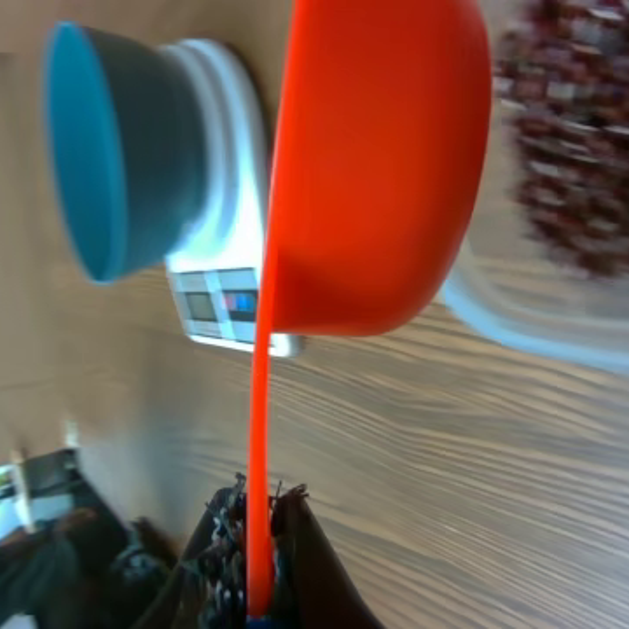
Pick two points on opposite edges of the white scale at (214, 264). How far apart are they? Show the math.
Real span ~ 21.5 cm
Opposite edges: (213, 42), (220, 344)
Apparent span = sqrt((220 - 213)**2 + (344 - 42)**2) = 302 px
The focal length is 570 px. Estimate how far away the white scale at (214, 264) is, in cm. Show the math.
Depth = focal length * real span / apparent span = 570 * 21.5 / 302 = 40.6 cm
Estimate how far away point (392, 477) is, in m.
0.32
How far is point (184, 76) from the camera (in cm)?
34.7
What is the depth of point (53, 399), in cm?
112.1
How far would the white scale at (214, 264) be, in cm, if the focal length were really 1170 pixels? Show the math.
Depth = focal length * real span / apparent span = 1170 * 21.5 / 302 = 83.3 cm
